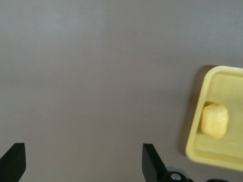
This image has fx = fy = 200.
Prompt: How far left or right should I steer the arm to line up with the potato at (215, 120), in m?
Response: 0.292 meters to the right

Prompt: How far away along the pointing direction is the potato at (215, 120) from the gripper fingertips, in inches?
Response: 12.0 inches

